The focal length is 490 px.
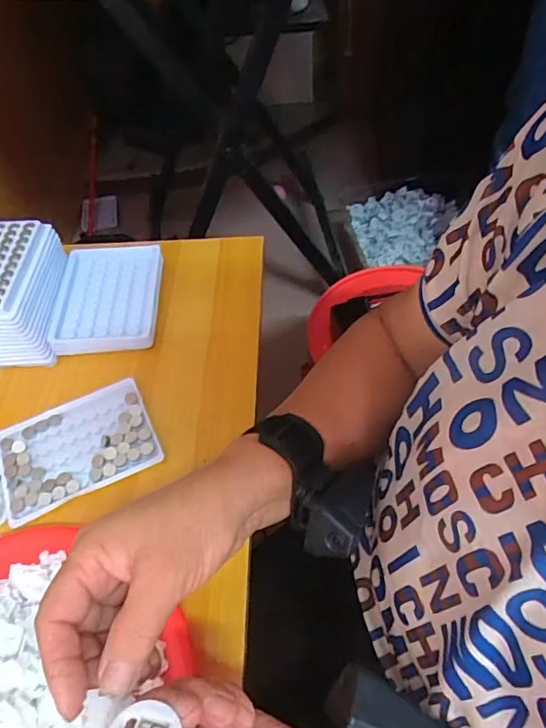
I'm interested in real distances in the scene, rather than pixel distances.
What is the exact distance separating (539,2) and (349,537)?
0.676 meters

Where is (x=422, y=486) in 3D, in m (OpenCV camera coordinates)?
(0.080, 0.066, 0.261)

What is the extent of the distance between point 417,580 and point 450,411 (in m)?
0.098

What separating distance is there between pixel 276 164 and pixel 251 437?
46.57 inches

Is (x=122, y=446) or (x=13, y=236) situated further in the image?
(x=13, y=236)

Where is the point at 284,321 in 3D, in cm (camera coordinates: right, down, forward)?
(2.7, -9.6, 113.6)

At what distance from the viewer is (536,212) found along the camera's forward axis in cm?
21.9

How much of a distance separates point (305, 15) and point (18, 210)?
3.195ft

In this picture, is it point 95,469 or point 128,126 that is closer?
point 95,469

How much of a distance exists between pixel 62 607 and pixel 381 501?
0.635ft

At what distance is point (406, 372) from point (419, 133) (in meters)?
1.380

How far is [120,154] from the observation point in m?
1.357

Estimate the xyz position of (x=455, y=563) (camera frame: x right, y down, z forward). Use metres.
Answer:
(0.090, 0.099, 0.239)

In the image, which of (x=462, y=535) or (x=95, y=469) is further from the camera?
(x=95, y=469)

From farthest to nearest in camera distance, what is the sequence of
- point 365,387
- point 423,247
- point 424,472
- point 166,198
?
1. point 166,198
2. point 423,247
3. point 365,387
4. point 424,472

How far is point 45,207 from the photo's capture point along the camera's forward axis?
1.553 meters

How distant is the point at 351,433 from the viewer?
1.113 ft

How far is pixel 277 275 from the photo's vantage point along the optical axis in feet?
3.832

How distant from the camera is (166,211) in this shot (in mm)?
1461

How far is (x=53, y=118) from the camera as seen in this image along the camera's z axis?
49.12 inches

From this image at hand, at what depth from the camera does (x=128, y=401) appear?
44.9 cm

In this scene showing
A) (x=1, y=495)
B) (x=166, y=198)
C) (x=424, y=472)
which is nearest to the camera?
(x=424, y=472)

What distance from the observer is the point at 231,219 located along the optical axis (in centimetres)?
104.1
